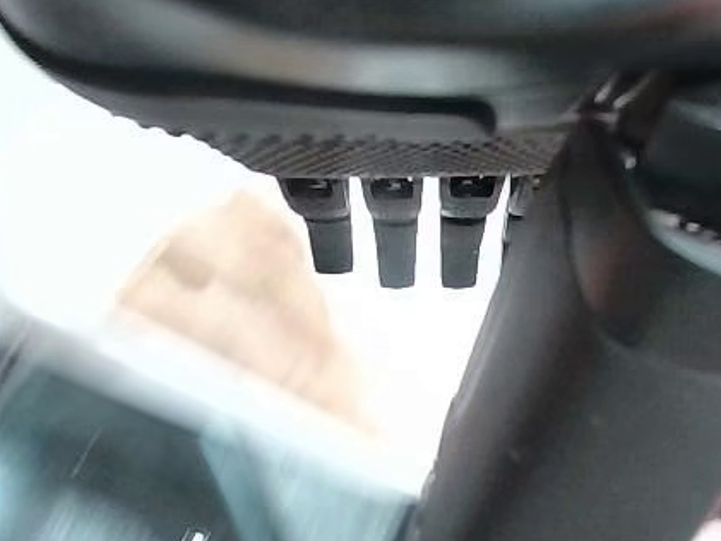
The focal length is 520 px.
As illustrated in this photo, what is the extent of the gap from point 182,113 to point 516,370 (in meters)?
0.05

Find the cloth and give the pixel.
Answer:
(244, 290)

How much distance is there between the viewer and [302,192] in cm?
12.4

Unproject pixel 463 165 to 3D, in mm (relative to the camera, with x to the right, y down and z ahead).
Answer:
(15, -16, 77)

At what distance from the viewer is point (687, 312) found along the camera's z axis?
0.164ft

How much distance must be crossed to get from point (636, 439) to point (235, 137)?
6.5 centimetres

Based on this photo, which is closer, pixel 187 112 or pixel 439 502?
pixel 187 112

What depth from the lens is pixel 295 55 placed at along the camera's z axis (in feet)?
0.18

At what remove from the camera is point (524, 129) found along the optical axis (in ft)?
0.20

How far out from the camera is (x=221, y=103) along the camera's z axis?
6.4cm

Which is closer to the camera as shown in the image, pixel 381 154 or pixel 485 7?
pixel 485 7

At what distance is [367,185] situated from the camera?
12.3 cm

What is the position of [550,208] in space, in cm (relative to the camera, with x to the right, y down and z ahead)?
(2.3, -0.8, 6.1)

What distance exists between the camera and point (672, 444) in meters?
0.06

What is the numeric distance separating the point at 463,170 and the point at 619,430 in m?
0.04

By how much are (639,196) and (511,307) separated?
0.02m

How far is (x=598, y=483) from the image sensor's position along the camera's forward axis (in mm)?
64
